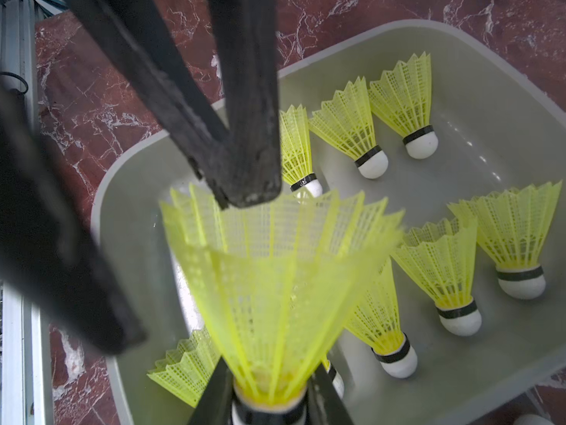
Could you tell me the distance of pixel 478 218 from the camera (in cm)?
20.5

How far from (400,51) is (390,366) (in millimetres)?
256

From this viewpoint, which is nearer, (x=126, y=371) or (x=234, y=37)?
(x=234, y=37)

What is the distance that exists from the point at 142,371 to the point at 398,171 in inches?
10.53

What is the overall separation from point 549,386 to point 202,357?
9.87 inches

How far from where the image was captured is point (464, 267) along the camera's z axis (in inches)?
7.25

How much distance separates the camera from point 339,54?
24.0 cm

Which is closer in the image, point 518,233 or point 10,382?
point 518,233

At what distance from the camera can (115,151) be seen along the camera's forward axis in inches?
11.68

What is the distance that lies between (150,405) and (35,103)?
39.4cm

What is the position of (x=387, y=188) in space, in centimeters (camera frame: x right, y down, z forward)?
(9.9, -2.1, 25.4)

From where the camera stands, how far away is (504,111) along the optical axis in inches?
8.87

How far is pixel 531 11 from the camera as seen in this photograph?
0.315 metres

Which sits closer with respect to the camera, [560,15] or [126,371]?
[126,371]

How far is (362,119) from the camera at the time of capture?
0.759 ft

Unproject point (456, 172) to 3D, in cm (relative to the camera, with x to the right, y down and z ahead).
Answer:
(16.0, -3.4, 25.2)

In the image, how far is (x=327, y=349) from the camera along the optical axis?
0.064 meters

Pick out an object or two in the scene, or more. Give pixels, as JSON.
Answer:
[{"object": "held shuttlecock", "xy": [276, 286]}]
